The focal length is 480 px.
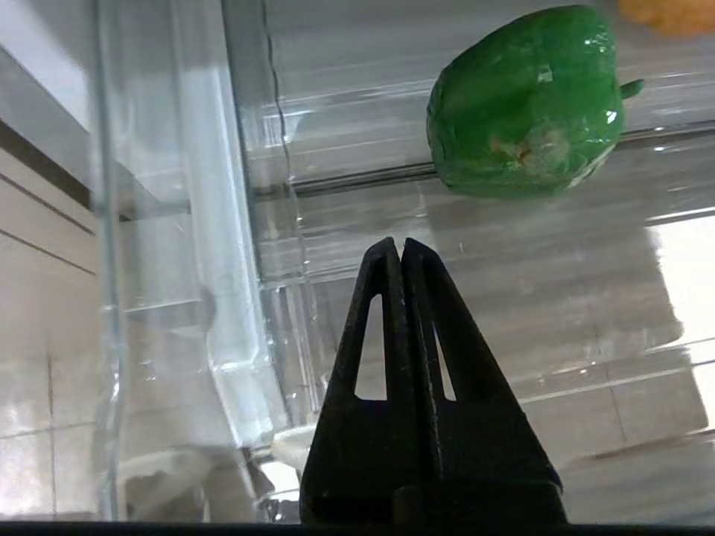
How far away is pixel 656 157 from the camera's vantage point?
1.088 ft

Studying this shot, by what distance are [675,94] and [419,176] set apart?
18.3 centimetres

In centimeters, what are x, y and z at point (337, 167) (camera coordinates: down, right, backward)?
(-6.3, -1.3, -30.3)

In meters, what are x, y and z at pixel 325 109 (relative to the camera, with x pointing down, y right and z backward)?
(-0.098, -0.019, -0.295)

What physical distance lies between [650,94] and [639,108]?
1.1cm

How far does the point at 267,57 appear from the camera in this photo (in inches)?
11.28

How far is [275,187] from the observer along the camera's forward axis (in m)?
0.300

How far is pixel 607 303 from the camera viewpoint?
0.319m

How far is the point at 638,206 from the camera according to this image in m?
0.327

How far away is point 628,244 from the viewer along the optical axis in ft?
1.063

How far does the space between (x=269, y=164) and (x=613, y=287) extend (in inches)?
9.44

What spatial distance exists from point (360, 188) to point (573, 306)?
162 millimetres

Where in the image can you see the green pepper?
(524, 101)

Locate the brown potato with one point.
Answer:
[693,13]

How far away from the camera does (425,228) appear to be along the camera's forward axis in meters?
0.314

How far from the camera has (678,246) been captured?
325 mm

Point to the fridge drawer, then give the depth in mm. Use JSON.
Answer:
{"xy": [566, 308], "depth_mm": 317}
